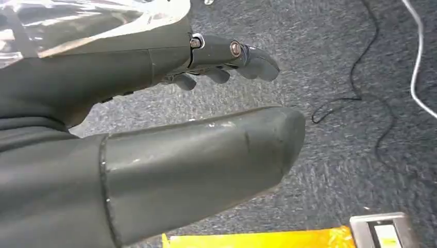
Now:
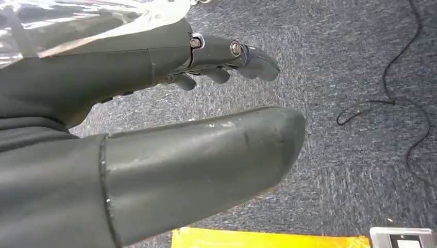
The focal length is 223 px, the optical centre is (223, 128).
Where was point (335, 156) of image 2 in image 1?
[314, 153]
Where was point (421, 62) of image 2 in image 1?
[381, 61]
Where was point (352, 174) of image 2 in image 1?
[330, 168]
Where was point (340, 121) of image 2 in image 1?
[315, 120]
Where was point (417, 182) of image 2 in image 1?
[387, 170]
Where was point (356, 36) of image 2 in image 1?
[323, 40]
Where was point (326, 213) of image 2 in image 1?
[309, 208]
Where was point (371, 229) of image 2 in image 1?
[351, 218]
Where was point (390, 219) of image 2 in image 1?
[366, 207]
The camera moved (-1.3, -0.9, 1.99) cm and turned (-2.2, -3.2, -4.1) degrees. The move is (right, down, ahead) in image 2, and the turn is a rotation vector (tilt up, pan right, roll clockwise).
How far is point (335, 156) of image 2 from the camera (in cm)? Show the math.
Same point in image 1: (314, 153)
Lens distortion: small
Without the rotation = (314, 153) rotated by (2.2, 3.2, 4.1) degrees = (327, 152)
Shift in x = 327 - 335 = -8 px, too small to triangulate
Estimated depth ≈ 52.2 cm
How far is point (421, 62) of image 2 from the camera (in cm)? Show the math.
Same point in image 1: (381, 61)
Lens distortion: small
Without the rotation = (381, 61) rotated by (2.2, 3.2, 4.1) degrees = (408, 61)
Shift in x = 408 - 421 = -13 px
Pixels from centre = 408 - 223 = 185 px
Depth = (focal length · move right - pixels from centre · move ahead) / shift = (223 · (-1.3) - 185 · 1.99) / (-13) = (-289.9 - 368.15) / (-13) = -658.05 / (-13) = 50.6 cm
